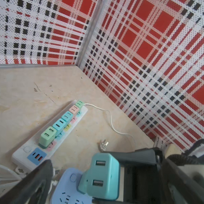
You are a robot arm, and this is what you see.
Q: From where the camera sits, does point <15, 10> lie nearer than the lavender power strip seen at <68, 191>?
A: No.
Q: I'd like the distance from the camera to point <1, 44>. (Unit: centimeters) Roughly is fine.
A: 51 cm.
Q: Work out how far point <129, 110> is from the camera's viewpoint. (Unit: centimeters) Roughly is fine.
A: 78 cm.
Q: is point <170, 14> behind point <85, 67> depth-wise
A: No.
Q: What distance separates point <67, 132> from the camera? (Unit: centimeters) Roughly is fine.
A: 41 cm.
Q: How far from the camera would you say point <148, 40> is? (Unit: centimeters) Roughly is fine.
A: 61 cm.
Q: How much is the distance from the lavender power strip seen at <68, 191> to point <129, 110>? (Unit: centimeters) Roughly is fine.
A: 57 cm.
